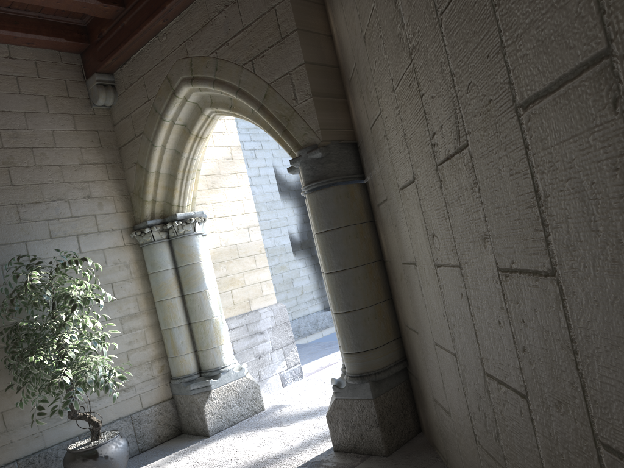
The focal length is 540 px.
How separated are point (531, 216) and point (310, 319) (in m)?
7.30

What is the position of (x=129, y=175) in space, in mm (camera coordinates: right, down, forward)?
(-1474, -678, 4360)

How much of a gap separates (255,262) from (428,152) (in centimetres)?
362

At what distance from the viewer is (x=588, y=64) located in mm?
826

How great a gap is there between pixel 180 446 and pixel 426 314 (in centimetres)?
254

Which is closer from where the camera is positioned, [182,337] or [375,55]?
[375,55]

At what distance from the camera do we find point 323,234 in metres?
3.01

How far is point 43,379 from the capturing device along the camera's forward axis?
3.32 m

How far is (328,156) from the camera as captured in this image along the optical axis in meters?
2.98

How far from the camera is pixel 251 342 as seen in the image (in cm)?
501

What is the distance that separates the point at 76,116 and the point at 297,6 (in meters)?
2.15

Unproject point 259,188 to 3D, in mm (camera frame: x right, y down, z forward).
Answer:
(-788, -1054, 8065)

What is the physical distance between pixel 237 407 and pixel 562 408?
3.45 metres

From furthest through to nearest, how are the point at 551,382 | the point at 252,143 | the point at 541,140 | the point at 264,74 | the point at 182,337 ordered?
the point at 252,143 → the point at 182,337 → the point at 264,74 → the point at 551,382 → the point at 541,140

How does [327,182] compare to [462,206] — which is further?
[327,182]

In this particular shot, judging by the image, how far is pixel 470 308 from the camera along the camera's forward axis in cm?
170

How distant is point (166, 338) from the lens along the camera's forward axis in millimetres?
4320

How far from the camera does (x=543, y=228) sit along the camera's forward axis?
3.59 ft

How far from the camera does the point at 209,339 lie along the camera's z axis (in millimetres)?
4300

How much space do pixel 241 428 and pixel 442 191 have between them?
303cm

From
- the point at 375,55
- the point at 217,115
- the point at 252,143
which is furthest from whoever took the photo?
the point at 252,143

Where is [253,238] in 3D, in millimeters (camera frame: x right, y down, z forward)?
(-575, -201, 5274)

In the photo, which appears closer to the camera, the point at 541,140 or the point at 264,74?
the point at 541,140
